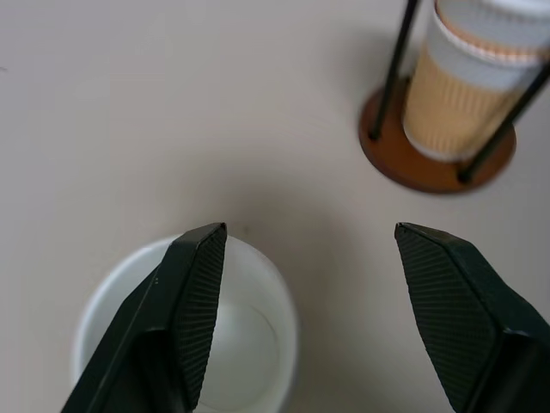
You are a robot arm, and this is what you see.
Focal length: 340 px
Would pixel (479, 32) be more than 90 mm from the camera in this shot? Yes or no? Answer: yes
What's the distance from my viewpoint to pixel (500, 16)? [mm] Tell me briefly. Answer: The depth at pixel (500, 16) is 143 mm.
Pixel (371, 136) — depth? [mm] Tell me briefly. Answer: Measured from the camera, pixel (371, 136) is 244 mm away.
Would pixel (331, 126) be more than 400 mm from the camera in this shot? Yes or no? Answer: no
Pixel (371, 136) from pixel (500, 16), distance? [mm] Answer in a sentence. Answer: A straight line from pixel (371, 136) to pixel (500, 16) would be 108 mm long.
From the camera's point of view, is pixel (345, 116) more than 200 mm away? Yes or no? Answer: yes
